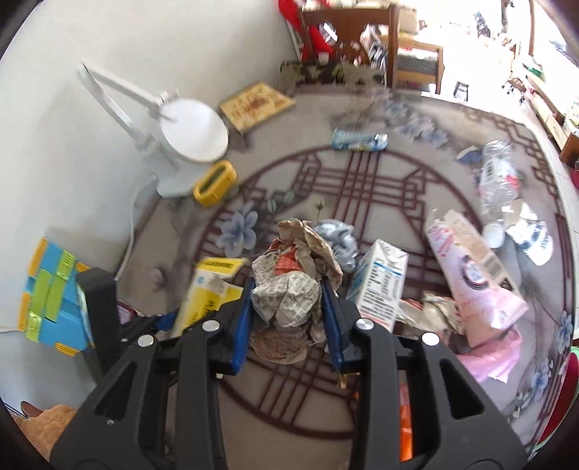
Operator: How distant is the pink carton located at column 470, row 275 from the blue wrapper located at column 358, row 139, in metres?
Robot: 0.266
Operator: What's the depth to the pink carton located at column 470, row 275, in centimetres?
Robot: 16.6
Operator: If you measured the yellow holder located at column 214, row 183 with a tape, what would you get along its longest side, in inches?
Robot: 3.5
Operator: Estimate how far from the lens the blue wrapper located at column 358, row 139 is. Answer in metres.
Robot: 0.335
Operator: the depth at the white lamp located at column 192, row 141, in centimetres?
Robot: 37.8
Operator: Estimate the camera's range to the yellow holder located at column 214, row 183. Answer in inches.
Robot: 14.5
